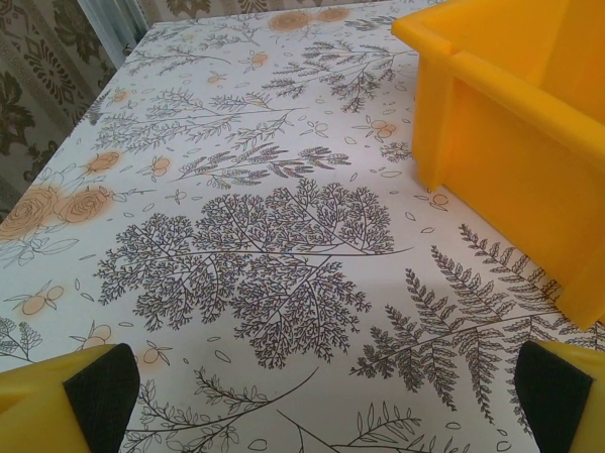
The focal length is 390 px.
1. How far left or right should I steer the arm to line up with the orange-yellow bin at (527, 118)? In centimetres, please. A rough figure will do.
7 centimeters to the right
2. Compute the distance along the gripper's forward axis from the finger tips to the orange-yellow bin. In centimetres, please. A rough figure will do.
6 centimeters
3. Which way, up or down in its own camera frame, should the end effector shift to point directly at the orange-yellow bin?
Up
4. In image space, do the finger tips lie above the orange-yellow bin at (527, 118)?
No
